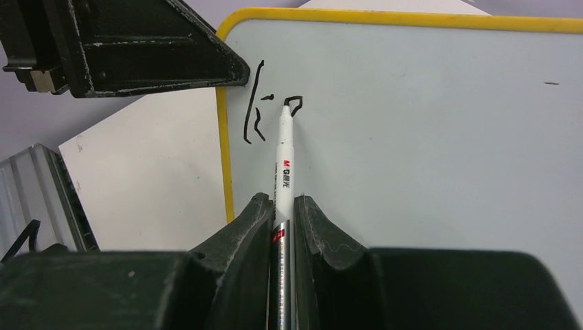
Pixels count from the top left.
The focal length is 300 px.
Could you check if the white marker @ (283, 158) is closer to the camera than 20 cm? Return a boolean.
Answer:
True
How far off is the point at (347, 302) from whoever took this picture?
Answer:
Roughly 4.2 cm
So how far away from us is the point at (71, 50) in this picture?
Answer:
Roughly 12.7 cm
